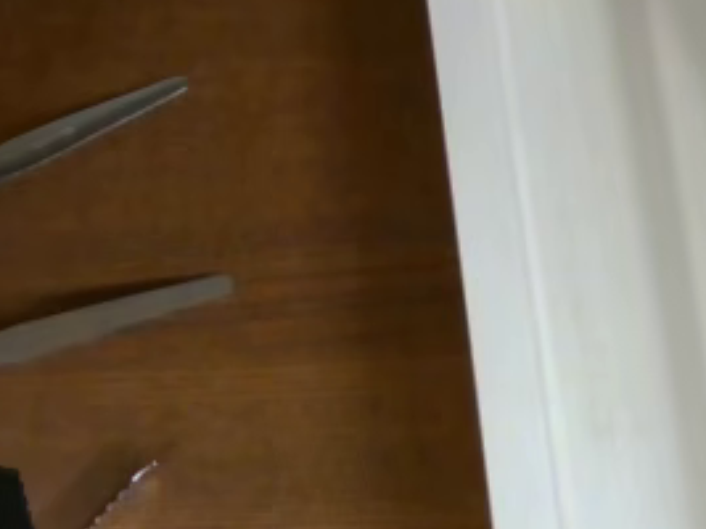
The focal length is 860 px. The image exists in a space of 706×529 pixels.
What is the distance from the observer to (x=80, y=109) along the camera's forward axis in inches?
11.81

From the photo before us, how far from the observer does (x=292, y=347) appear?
0.285 meters

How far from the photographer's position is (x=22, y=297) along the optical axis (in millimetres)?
294

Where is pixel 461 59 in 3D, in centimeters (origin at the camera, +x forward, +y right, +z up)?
(24.1, 3.1, 5.9)

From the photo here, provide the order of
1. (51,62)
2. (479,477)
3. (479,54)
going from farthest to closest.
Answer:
1. (51,62)
2. (479,477)
3. (479,54)

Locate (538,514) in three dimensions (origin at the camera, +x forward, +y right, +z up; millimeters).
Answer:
(222, 48, -64)

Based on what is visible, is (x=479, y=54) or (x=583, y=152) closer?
(x=479, y=54)

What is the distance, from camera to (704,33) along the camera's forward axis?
247mm

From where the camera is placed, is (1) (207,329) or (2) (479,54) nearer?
(2) (479,54)

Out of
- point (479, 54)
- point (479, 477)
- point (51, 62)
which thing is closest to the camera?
point (479, 54)

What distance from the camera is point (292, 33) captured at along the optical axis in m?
0.297

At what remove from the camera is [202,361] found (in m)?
0.287

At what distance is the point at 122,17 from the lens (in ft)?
0.993

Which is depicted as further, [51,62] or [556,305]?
[51,62]

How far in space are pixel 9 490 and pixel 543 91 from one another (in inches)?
8.97

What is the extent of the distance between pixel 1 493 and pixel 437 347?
19.5 cm

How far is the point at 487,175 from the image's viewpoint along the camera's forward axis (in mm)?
236

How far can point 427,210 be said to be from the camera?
286mm

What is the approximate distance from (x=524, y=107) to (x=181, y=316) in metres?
0.133

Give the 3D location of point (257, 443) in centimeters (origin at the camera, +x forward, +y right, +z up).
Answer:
(28.2, -2.9, -5.6)

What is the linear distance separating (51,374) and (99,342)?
0.059 feet

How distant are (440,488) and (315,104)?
13.3 centimetres

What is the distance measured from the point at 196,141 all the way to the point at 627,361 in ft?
0.527
